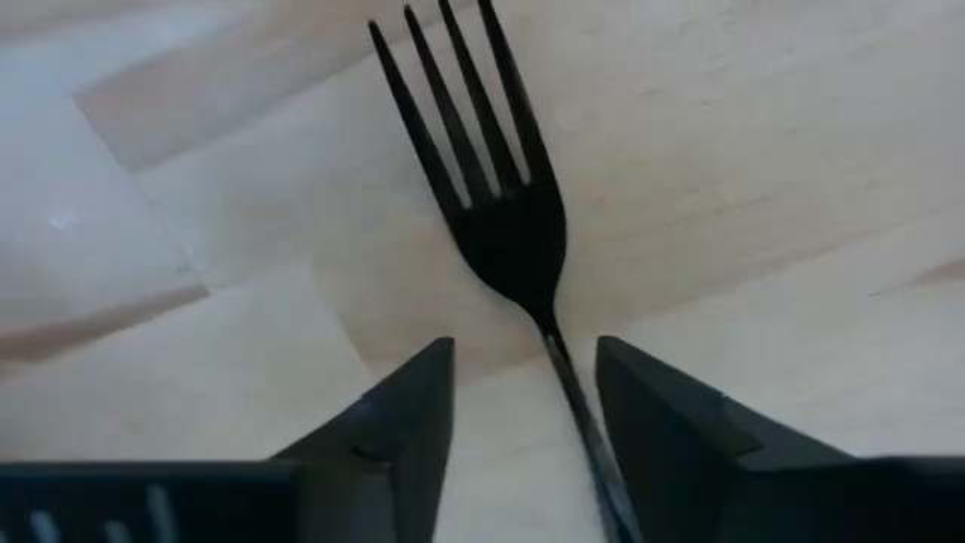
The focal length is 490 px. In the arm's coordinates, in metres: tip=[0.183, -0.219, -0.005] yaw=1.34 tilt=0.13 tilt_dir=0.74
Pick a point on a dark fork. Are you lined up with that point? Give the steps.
Dark fork: pixel (507, 228)
Where the gripper would land: (523, 337)
Gap right in the image ≈ -0.003 m
Gap up in the image ≈ 0.028 m
Image right, in the arm's axes = (cos(yaw), sin(yaw)) = (cos(1.34), sin(1.34)) = (0.229, 0.973)
Image up, in the arm's axes = (-sin(yaw), cos(yaw)) = (-0.973, 0.229)
Move = gap right × image right + gap up × image up = -0.003 × (0.229, 0.973) + 0.028 × (-0.973, 0.229) = (-0.028, 0.003) m
Goal = tip + move = (0.183, -0.219) + (-0.028, 0.003) = (0.155, -0.216) m
Distance to move = √((-0.028)² + 0.003²) = 0.028 m
Lined up (within 0.02 m)? 0.028 ≥ 0.02, so no
